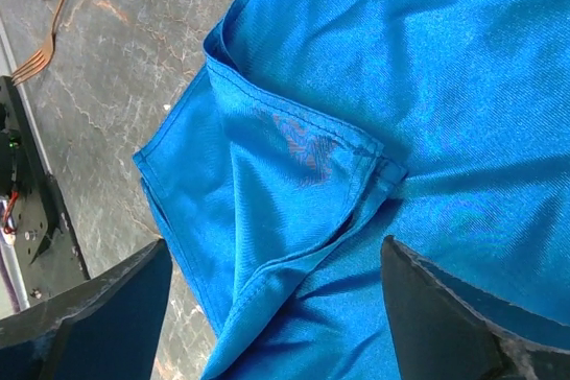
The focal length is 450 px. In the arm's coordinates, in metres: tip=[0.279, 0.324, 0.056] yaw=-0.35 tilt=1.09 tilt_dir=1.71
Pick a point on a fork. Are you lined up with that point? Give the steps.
Fork: pixel (37, 62)
Going straight down, the gripper lands at: (341, 242)
Error right in the image ~ -0.343 m
Error up in the image ~ 0.147 m
Image right, in the arm's axes = (cos(yaw), sin(yaw)) = (cos(-0.35), sin(-0.35)) = (0.939, -0.343)
Image up, in the arm's axes = (-sin(yaw), cos(yaw)) = (0.343, 0.939)
Move = error right * image right + error up * image up = -0.343 * (0.939, -0.343) + 0.147 * (0.343, 0.939) = (-0.272, 0.256) m
New position = tip + move = (0.279, 0.324) + (-0.272, 0.256) = (0.007, 0.580) m
Length of the move = sqrt((-0.272)**2 + 0.256**2) = 0.374 m
Lined up (within 0.02 m)? 0.374 >= 0.02, so no
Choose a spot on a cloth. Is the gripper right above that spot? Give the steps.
Cloth: pixel (455, 98)
Going straight down, the gripper lands at: (341, 242)
Error right in the image ~ 0.043 m
Error up in the image ~ 0.052 m
Image right, in the arm's axes = (cos(yaw), sin(yaw)) = (cos(-0.35), sin(-0.35)) = (0.939, -0.343)
Image up, in the arm's axes = (-sin(yaw), cos(yaw)) = (0.343, 0.939)
Move = error right * image right + error up * image up = 0.043 * (0.939, -0.343) + 0.052 * (0.343, 0.939) = (0.058, 0.034) m
New position = tip + move = (0.279, 0.324) + (0.058, 0.034) = (0.337, 0.358) m
Length of the move = sqrt(0.058**2 + 0.034**2) = 0.067 m
Lined up (within 0.02 m)? 0.067 >= 0.02, so no
